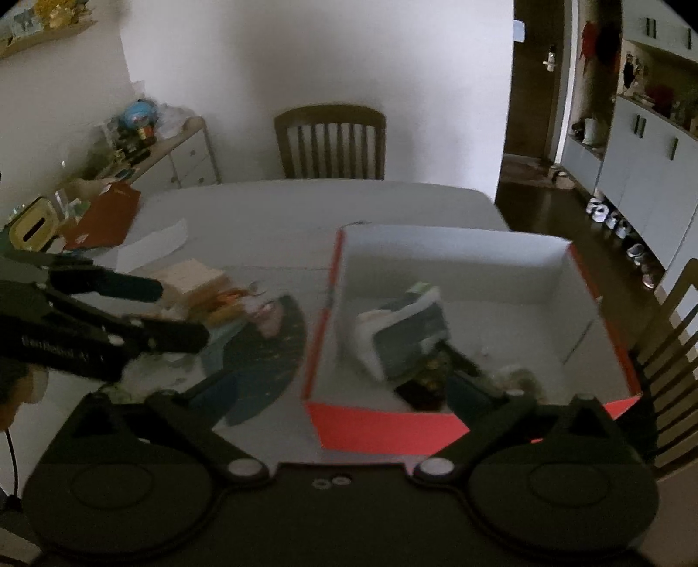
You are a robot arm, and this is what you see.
Using depth, how far is the spot at (382, 420) from the spot at (75, 196)? (in centimetres) -> around 108.9 cm
Where in the image do you see the table, and how far from the camera (in centimetres)? If it isn't there, say 'not visible'. -> (271, 210), 60.7 cm
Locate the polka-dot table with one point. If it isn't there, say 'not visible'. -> not visible
please estimate depth for the spot at (354, 134)
(in centimetres) -> around 118.7 cm
